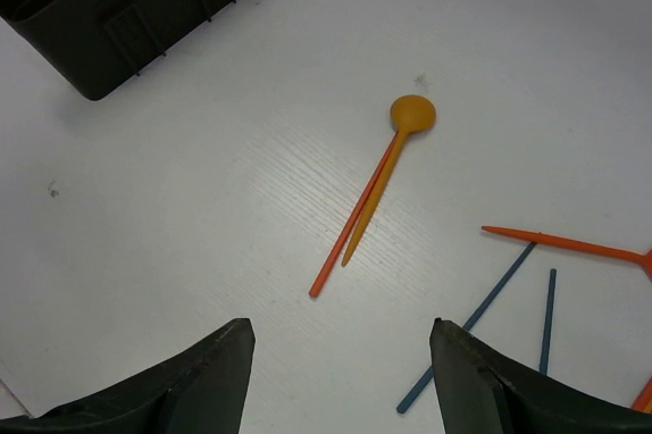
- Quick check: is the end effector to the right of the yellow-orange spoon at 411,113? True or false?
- False.
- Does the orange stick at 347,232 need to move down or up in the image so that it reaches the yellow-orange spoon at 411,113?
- Up.
